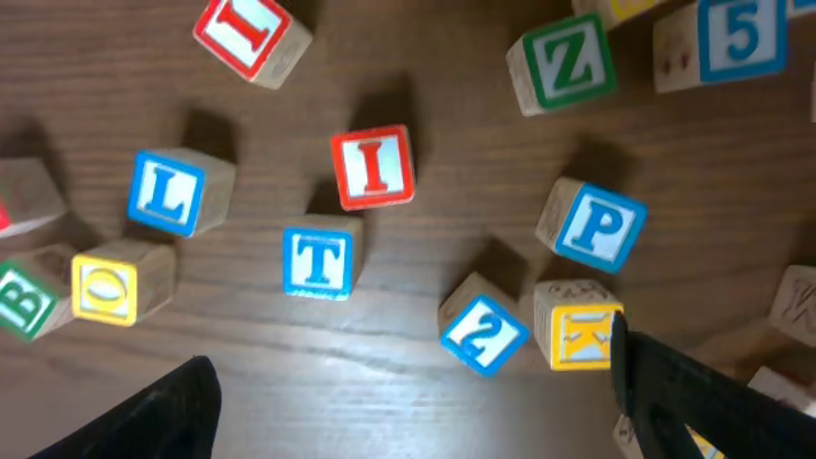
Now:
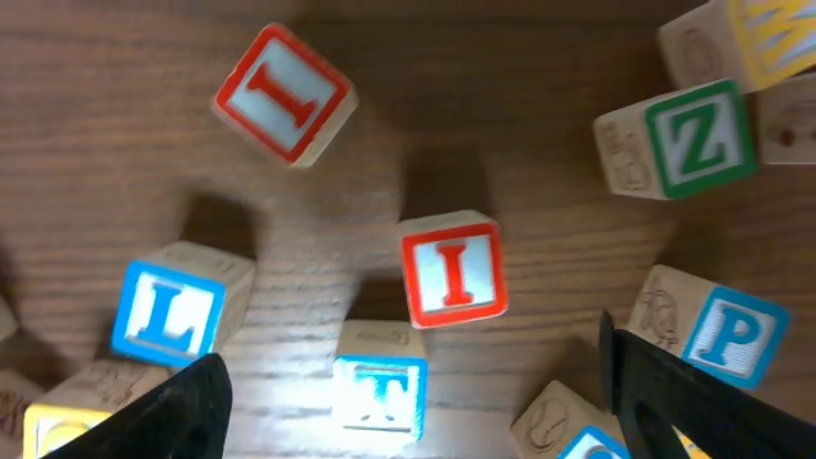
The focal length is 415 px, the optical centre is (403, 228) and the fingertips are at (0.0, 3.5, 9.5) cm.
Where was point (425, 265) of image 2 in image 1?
[350, 159]
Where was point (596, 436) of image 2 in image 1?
[487, 304]
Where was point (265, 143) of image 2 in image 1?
[231, 63]
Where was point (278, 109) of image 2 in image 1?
[240, 36]
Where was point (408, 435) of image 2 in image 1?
[340, 293]
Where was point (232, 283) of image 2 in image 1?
[213, 173]
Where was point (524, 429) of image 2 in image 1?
[444, 307]
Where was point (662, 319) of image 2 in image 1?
[553, 218]
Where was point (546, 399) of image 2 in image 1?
[463, 285]
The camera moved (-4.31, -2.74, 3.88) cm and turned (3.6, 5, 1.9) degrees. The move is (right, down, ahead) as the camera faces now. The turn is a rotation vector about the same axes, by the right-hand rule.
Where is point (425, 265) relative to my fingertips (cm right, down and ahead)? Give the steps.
In image 1: (350, 159)
Lens distortion: small
Corrected for the turn = (350, 159) rotated by (-3.6, -5, -1.9) degrees = (311, 187)
Parallax in x = 311 − 425 = -114 px
Pixels from centre = 311 − 403 = -92 px
Depth = (focal length × move right − pixels from centre × move ahead) / parallax = (415 × (-4.31) − (-92) × 3.88) / (-114) = (-1788.65 − (-356.96)) / (-114) = -1431.69 / (-114) = 12.6 cm
Right of the camera = (x − centre x) × depth / focal length = (425 − 403) × 12.6 / 415 = 0.7 cm
Down from the camera = (y − centre y) × depth / focal length = (265 − 228) × 12.6 / 415 = 1.1 cm
Offset = (right, down, depth) − fingertips = (0.7, 1.1, 12.6) − (0.0, 3.5, 9.5) = (0.7, -2.4, 3.1) cm
Between the fingers? no
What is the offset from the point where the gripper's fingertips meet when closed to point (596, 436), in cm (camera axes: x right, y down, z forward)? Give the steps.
In image 1: (487, 304)
Lens distortion: small
Corrected for the turn = (487, 304) rotated by (-3.6, -5, -1.9) degrees = (454, 328)
Parallax in x = 454 − 596 = -142 px
Pixels from centre = 454 − 403 = 51 px
Depth = (focal length × move right − pixels from centre × move ahead) / parallax = (415 × (-4.31) − 51 × 3.88) / (-142) = (-1788.65 − 197.88) / (-142) = -1986.53 / (-142) = 14.0 cm
Right of the camera = (x − centre x) × depth / focal length = (596 − 403) × 14.0 / 415 = 6.5 cm
Down from the camera = (y − centre y) × depth / focal length = (436 − 228) × 14.0 / 415 = 7.0 cm
Offset = (right, down, depth) − fingertips = (6.5, 7.0, 14.0) − (0.0, 3.5, 9.5) = (6.5, 3.5, 4.5) cm
Between the fingers? no
